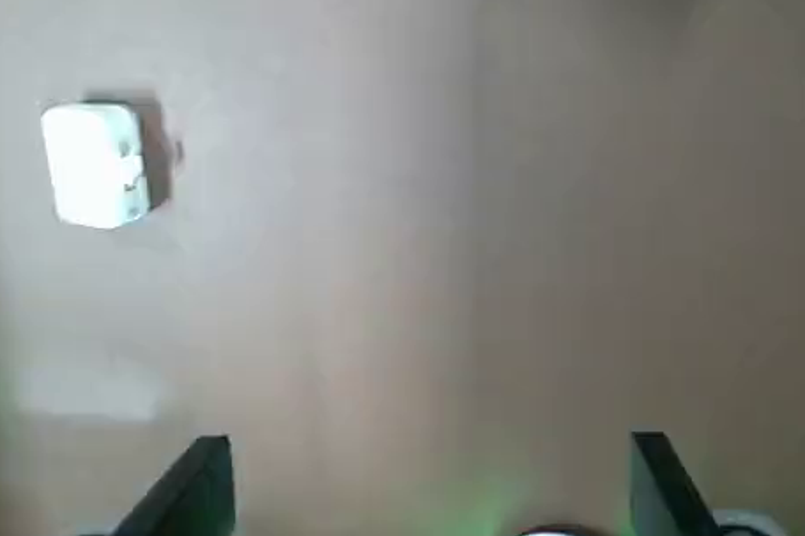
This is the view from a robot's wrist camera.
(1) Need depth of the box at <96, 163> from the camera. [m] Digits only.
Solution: 0.61
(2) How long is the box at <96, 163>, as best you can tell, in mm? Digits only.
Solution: 115
